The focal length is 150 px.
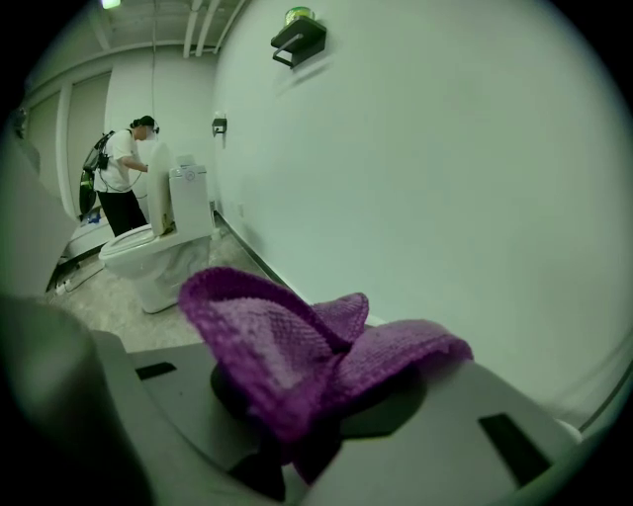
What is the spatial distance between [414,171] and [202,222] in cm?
81.0

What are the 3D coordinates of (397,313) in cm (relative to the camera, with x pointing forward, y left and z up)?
(34.5, -20.3, -15.6)

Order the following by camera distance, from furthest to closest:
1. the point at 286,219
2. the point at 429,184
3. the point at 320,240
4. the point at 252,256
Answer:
the point at 252,256, the point at 286,219, the point at 320,240, the point at 429,184

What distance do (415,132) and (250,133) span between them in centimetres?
79.3

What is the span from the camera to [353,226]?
1.212 ft

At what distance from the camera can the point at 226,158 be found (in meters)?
0.986

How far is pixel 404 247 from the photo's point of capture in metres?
0.288

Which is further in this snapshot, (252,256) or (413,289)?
(252,256)

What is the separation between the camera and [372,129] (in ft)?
0.811

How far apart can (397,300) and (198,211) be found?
2.736 ft

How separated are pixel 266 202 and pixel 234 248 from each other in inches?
29.97

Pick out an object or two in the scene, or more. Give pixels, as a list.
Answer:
- purple knitted cloth (296, 356)
- person (124, 173)

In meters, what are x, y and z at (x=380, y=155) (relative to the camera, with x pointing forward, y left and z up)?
(0.259, -0.125, 0.200)

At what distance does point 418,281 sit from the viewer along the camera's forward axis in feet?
0.927

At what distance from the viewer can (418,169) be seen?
217mm

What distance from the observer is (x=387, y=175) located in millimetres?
265

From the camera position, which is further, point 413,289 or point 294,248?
point 294,248

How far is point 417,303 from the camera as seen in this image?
11.66 inches
